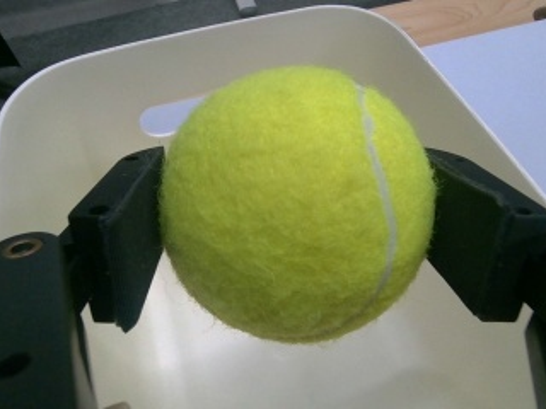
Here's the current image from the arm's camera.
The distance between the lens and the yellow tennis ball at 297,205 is 7.7 cm.
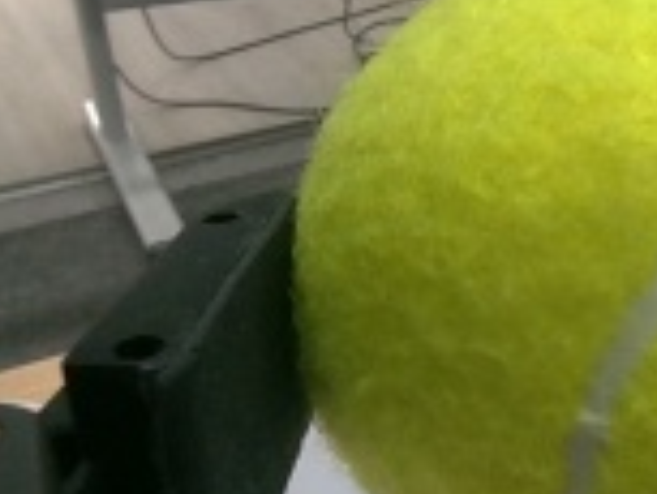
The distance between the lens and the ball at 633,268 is 7.4 cm.
